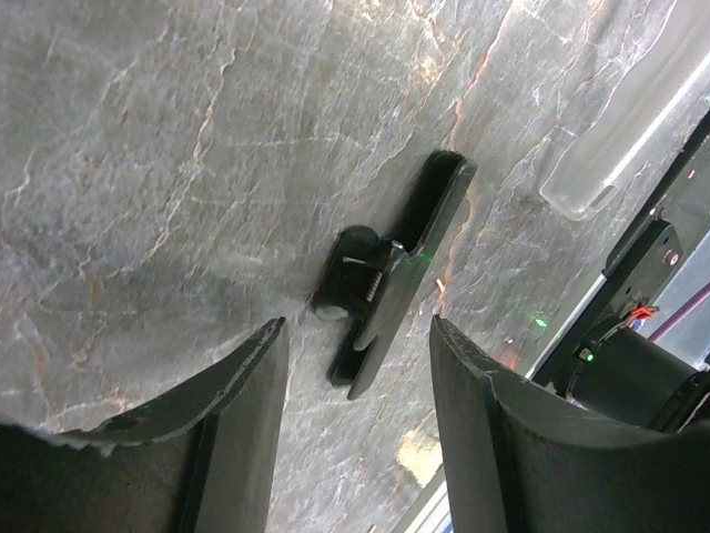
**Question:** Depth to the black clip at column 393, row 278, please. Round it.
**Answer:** 16cm or so.

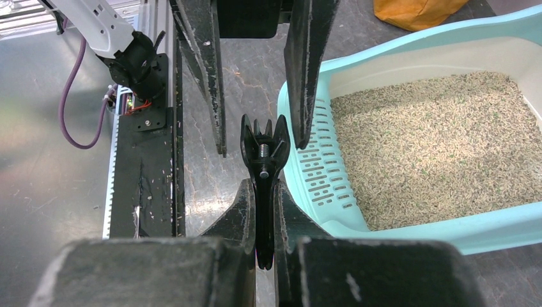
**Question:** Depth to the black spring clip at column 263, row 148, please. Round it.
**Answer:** 13cm or so.

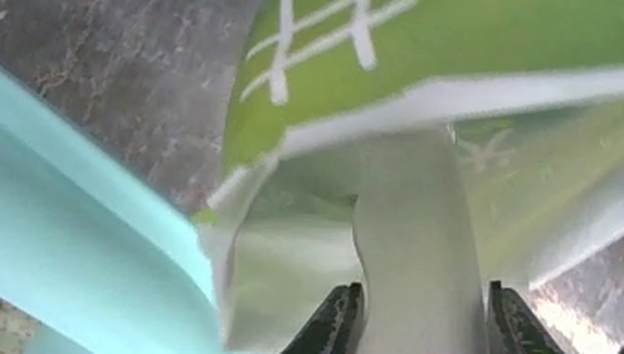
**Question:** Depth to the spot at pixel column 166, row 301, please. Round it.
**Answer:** 22cm or so.

